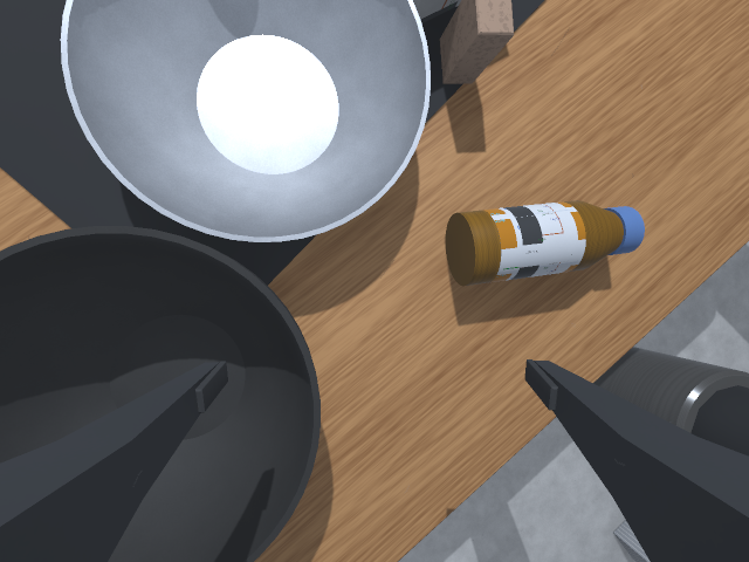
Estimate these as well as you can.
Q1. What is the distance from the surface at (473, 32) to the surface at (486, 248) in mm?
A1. 112 mm

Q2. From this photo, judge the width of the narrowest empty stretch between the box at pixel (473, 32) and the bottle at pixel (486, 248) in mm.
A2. 83 mm

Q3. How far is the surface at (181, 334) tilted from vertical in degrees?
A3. 90 deg

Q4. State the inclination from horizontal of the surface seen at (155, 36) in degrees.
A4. 40 deg

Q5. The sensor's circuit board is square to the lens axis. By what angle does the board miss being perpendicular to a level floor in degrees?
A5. 80 deg

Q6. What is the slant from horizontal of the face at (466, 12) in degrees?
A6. 90 deg

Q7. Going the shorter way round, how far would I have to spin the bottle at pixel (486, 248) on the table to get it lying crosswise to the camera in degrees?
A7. 7 deg

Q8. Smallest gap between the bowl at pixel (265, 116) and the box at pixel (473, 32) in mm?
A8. 25 mm

